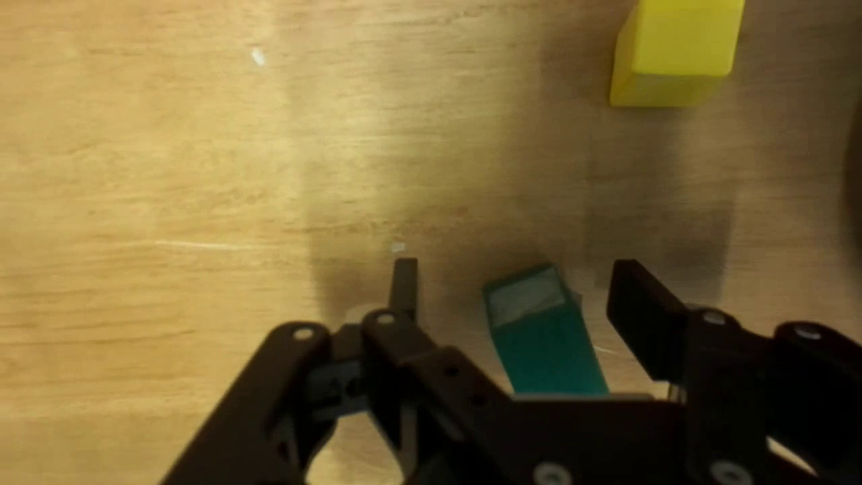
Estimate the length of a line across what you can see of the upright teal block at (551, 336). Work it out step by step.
Actual size ≈ 2.7 cm
Edge pixels: (498, 355), (585, 325)
Size in the image = sqrt((585 - 498)^2 + (355 - 325)^2) = 92 px
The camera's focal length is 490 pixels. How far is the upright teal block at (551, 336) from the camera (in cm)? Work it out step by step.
Distance = focal length * actual size / size in the image = 490 * 2.7 / 92 = 14.4 cm
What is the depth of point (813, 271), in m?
0.17
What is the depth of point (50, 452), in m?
0.21
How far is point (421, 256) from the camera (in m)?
0.18
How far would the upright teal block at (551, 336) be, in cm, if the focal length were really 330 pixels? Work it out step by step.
Distance = focal length * actual size / size in the image = 330 * 2.7 / 92 = 9.7 cm
